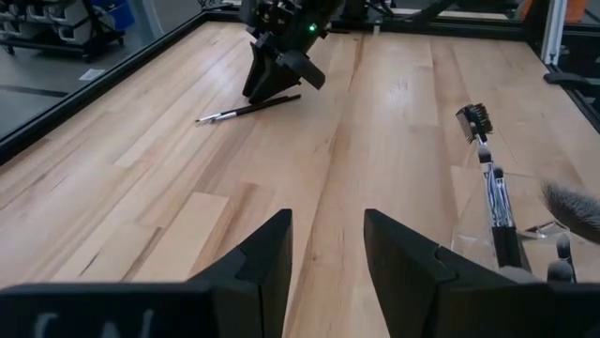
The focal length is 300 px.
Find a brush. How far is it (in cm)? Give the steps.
Location: (574, 207)
Edges: (565, 225), (581, 192)
Size in pixels = √((581 - 565)² + (225 - 192)²) = 37 px
Real size ≈ 1.7 cm
Distance = focal length × real size / size in pixels = 300 × 1.7 / 37 = 13.8 cm
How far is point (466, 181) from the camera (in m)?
0.337
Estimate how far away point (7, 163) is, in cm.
36.6
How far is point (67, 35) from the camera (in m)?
2.517
